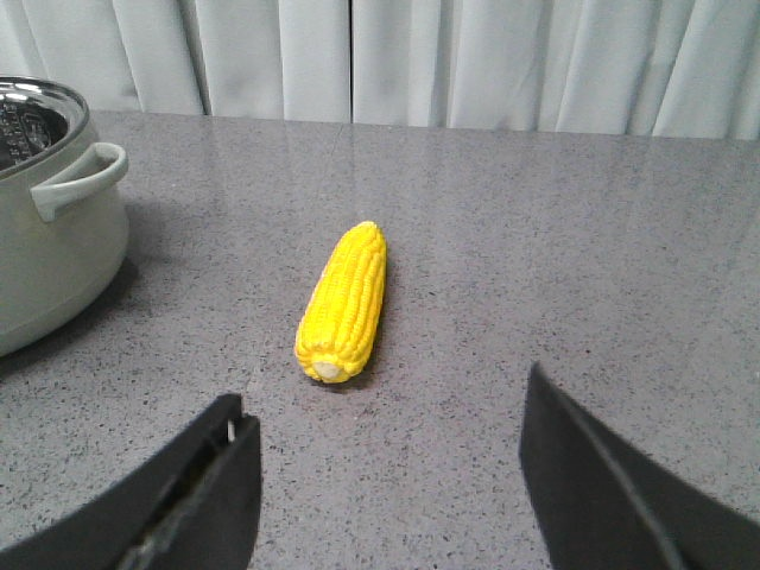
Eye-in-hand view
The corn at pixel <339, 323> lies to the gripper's left.
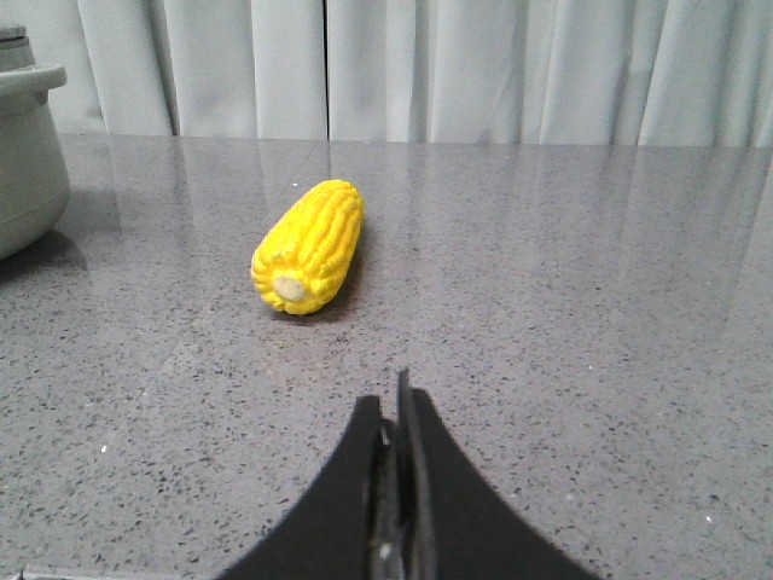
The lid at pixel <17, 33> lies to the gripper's left.
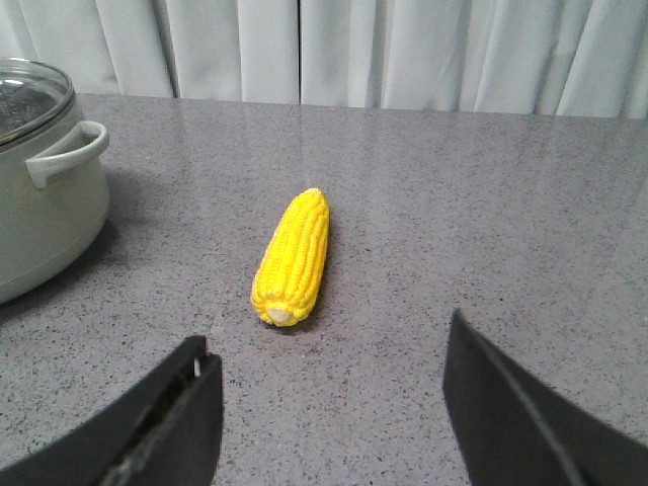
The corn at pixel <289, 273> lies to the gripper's left.
